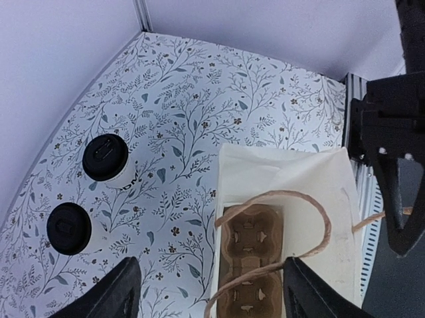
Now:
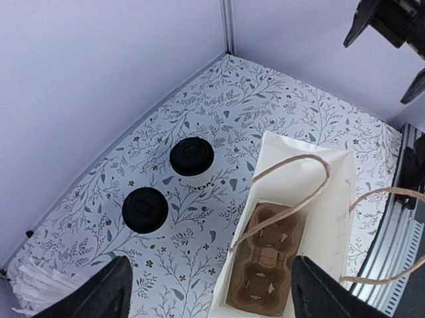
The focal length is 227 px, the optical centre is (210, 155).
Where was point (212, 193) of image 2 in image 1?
[140, 189]
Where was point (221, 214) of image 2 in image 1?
[154, 211]
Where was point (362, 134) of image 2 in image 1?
[301, 92]
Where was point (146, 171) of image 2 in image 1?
[71, 179]
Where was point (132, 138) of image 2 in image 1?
[53, 147]
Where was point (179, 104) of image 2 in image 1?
[95, 97]
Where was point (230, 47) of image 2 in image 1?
[145, 24]
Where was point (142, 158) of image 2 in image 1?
[65, 166]
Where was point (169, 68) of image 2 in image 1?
[78, 61]
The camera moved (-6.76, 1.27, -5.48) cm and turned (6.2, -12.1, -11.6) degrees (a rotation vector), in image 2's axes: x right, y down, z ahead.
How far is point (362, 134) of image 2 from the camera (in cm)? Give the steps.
Same point in image 1: (301, 92)
Lens distortion: too large to triangulate
Depth by eye ≈ 55.4 cm
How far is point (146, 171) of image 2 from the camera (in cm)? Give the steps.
Same point in image 1: (71, 179)
Lens distortion: too large to triangulate
Depth by eye ≈ 57.2 cm
